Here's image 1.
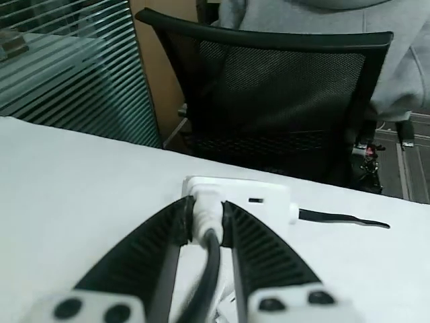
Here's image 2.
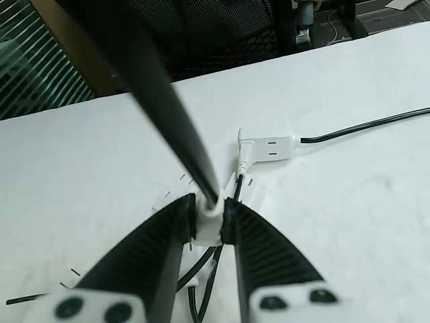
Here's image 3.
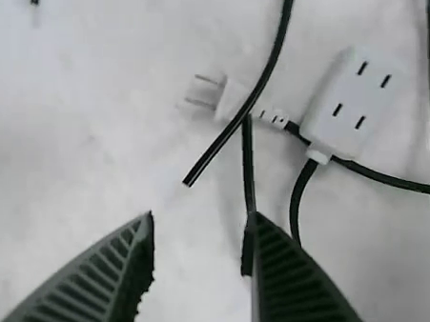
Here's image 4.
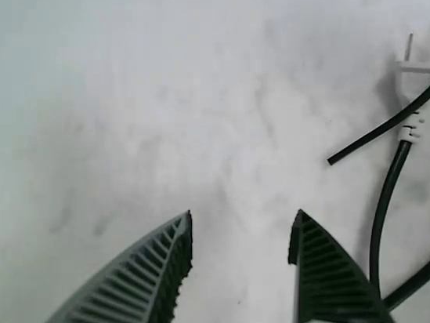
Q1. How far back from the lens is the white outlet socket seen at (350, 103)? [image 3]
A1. about 21.2 centimetres

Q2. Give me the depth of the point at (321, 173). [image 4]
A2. about 16.0 centimetres

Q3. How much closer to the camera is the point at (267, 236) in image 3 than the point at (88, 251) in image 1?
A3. 28.4 centimetres

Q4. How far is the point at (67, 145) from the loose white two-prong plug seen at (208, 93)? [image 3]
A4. about 7.5 centimetres

